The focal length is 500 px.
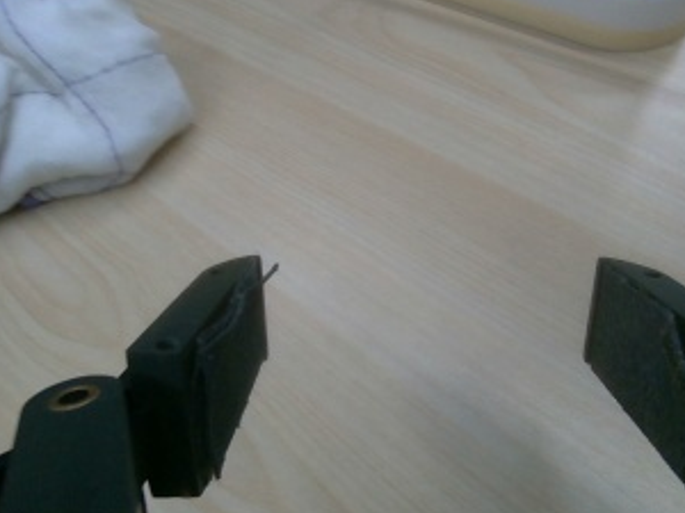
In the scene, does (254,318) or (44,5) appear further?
(44,5)

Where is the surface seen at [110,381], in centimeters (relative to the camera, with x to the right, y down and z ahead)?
(-3.0, 1.7, 6.8)

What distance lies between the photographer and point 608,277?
3.51 inches

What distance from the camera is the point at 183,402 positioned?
66mm

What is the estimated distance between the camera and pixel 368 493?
132 mm

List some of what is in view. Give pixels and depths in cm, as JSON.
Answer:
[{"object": "cloth", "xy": [23, 92], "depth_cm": 20.4}]

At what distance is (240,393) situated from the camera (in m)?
0.084

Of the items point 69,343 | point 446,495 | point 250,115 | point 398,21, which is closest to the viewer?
point 446,495

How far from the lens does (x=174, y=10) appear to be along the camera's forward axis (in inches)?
11.65

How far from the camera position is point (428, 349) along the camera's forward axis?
0.152 metres

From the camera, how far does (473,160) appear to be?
0.192 metres

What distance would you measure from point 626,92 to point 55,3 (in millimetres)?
238

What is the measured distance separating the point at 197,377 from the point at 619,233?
15.0 centimetres

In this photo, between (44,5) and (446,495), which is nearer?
(446,495)

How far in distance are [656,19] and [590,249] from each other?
0.356 ft

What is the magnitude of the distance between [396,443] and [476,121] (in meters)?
0.134

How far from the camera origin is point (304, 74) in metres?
0.242

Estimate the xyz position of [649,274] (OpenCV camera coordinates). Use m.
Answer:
(0.055, 0.003, 0.084)
